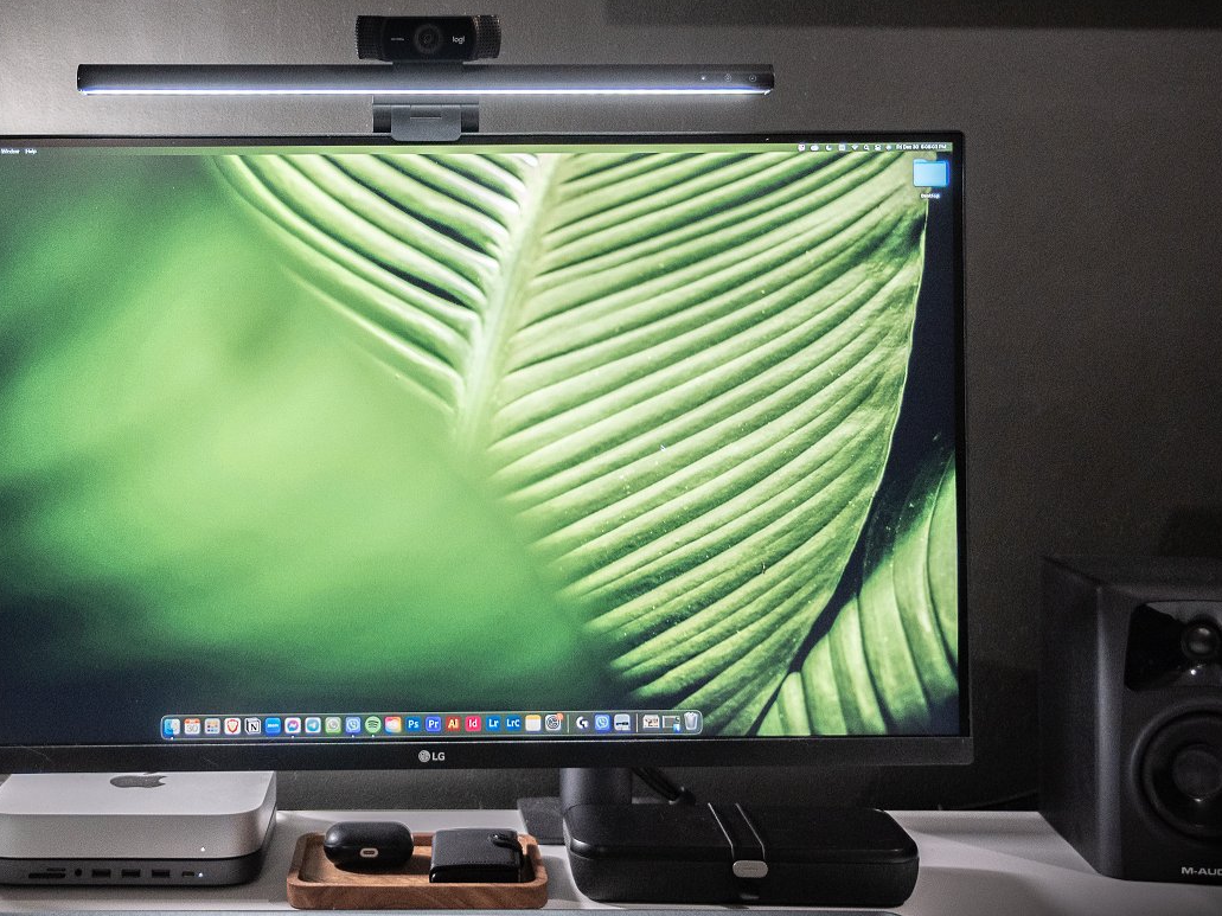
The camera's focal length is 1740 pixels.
Prompt: the depth at the lg monitor?
A: 753 millimetres
B: 2824 millimetres
C: 1818 millimetres
D: 1170 millimetres
Response: D

Prompt: Check whether the distance from the camera to the spot at pixel (472,417) is below 2700 millimetres.
A: No
B: Yes
Response: B

Prompt: How far off is the wooden tray from whoever took this picture?
A: 2982 millimetres
B: 1828 millimetres
C: 1120 millimetres
D: 4865 millimetres
Response: C

Prompt: What distance separates the spot at pixel (628,257) from the camera?
A: 1181 millimetres
B: 1774 millimetres
Response: A

Prompt: Depth estimate for the spot at pixel (421,433), please.
A: 162 millimetres
B: 1170 millimetres
C: 314 millimetres
D: 606 millimetres
Response: B

Prompt: How much distance separates the camera from the spot at pixel (862,399)?
A: 2533 millimetres
B: 1175 millimetres
Response: B

Prompt: Can you measure the lg monitor located at (429,455) to the wooden tray located at (405,884)?
A: 277 millimetres
B: 492 millimetres
Response: A

Prompt: Give the 3D distance separating the spot at pixel (421,433) and the spot at pixel (862,399).
A: 298 millimetres
B: 143 millimetres
Response: A

